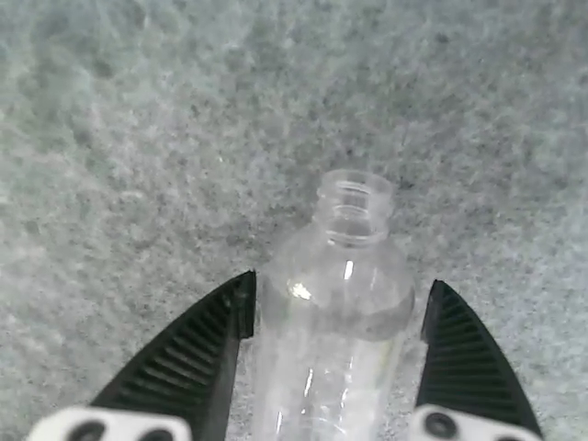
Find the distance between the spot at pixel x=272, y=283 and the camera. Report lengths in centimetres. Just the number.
13.3
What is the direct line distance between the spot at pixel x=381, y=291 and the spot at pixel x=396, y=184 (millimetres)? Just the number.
34
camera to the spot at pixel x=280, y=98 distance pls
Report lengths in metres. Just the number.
0.114
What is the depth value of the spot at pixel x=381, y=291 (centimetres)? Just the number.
13.1
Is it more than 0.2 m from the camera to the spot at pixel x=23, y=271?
no
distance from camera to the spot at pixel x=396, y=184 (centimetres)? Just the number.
12.5
